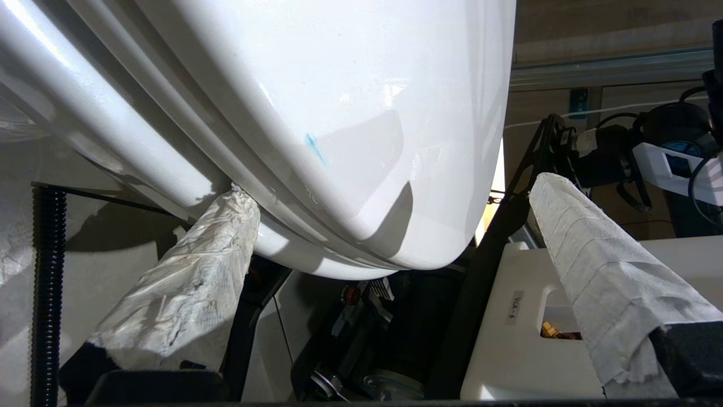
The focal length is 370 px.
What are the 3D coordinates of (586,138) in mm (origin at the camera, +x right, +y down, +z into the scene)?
(325, -104, 527)

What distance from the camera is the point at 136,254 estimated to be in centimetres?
49.2

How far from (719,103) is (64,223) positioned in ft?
2.523

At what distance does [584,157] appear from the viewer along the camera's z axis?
51.7cm

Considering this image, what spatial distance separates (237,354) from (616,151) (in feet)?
1.759

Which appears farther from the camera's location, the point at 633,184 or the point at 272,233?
the point at 633,184

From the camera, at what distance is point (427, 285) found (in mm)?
504

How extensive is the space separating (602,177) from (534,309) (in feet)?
0.862

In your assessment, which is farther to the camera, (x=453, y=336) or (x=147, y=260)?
(x=147, y=260)

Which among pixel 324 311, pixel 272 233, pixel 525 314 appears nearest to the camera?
pixel 272 233

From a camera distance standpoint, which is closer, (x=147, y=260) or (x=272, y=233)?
(x=272, y=233)

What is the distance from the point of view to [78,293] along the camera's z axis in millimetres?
432

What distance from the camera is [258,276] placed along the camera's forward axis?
15.97 inches

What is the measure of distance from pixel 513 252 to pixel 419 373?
182 mm

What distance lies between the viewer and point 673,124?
45.1 cm

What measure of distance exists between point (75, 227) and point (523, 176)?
56.9 cm

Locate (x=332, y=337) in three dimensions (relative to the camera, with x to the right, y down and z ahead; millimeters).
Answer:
(-42, 177, 505)

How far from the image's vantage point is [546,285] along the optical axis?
0.380 meters

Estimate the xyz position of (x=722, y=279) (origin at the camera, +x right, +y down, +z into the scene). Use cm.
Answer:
(26.2, 5.1, 26.4)

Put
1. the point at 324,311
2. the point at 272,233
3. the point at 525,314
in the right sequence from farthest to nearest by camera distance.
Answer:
the point at 324,311 → the point at 525,314 → the point at 272,233

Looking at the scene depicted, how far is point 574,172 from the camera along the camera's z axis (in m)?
0.529

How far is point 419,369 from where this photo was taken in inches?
17.07

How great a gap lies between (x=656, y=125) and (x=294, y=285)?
49.6cm
